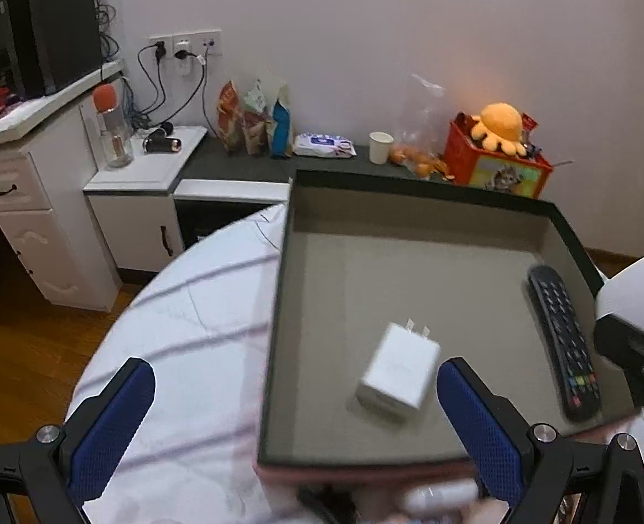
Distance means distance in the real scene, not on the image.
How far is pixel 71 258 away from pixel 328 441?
994 mm

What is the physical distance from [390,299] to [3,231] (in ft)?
3.732

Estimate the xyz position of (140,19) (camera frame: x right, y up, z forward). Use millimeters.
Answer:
(-573, 805, 791)

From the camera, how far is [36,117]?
1.825ft

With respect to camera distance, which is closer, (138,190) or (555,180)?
(138,190)

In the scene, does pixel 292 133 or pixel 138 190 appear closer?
pixel 138 190

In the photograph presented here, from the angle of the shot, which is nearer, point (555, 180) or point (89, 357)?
point (89, 357)

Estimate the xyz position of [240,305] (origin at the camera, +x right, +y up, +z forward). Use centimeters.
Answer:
(-6.1, -3.3, 25.4)

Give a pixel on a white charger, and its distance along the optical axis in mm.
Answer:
[398, 366], 202 mm

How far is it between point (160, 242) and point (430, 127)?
0.918 meters

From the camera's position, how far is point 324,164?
40.16 inches

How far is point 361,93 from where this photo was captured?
100.2 centimetres

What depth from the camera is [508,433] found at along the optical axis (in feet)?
0.222

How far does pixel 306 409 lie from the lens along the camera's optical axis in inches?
7.87

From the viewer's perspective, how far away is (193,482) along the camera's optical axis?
15.8cm

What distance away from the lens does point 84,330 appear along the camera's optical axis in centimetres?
98.3

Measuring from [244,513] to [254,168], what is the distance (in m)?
0.938

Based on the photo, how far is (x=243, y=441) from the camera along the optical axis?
0.596ft
